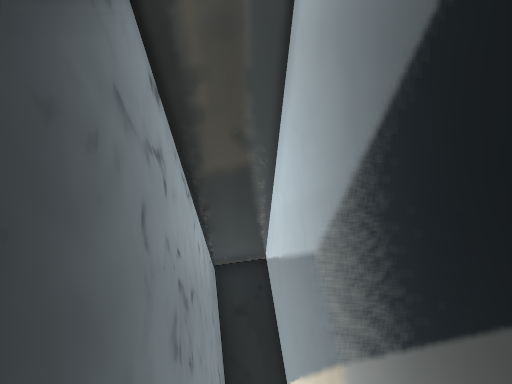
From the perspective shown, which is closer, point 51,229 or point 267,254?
point 51,229

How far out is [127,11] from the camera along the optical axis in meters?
0.15

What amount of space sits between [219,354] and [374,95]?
399 millimetres

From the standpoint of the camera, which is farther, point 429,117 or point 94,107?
point 94,107

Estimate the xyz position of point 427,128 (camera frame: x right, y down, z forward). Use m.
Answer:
(0.035, -0.013, 0.072)

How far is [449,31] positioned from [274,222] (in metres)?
0.29

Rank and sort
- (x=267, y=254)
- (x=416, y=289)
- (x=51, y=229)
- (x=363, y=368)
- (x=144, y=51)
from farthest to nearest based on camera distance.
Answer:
(x=267, y=254) → (x=144, y=51) → (x=363, y=368) → (x=416, y=289) → (x=51, y=229)

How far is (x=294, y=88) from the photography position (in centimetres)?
18.8

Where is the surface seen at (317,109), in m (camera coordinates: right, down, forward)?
(0.026, -0.035, 0.150)

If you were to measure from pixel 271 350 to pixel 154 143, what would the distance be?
1.169 feet

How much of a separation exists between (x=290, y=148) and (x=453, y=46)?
0.519 feet

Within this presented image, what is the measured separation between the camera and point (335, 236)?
5.75 inches

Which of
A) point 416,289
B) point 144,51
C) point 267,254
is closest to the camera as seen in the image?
point 416,289

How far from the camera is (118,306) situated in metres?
0.09

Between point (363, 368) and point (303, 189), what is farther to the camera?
point (303, 189)

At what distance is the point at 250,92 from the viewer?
0.22 m

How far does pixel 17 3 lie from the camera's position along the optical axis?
62 millimetres

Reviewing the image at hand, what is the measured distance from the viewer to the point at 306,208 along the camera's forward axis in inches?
7.65

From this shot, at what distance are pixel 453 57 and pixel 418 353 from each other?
0.07m

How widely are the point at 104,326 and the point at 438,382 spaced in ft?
0.26

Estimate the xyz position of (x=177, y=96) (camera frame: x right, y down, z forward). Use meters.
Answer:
(-0.047, -0.057, 0.211)

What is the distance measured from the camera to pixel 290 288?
0.29 metres

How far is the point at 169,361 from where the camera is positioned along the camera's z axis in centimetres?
14.7
